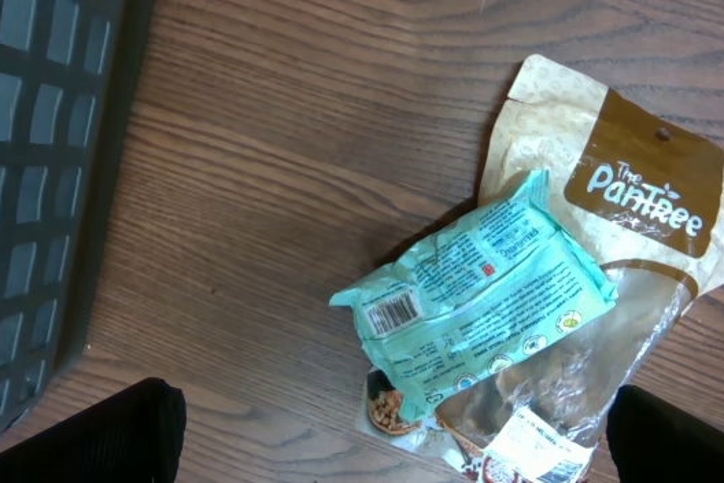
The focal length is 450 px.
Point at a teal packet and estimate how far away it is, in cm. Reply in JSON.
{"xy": [497, 286], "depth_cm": 21.4}
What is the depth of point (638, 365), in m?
0.208
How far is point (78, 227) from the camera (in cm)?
23.8
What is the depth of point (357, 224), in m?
0.261
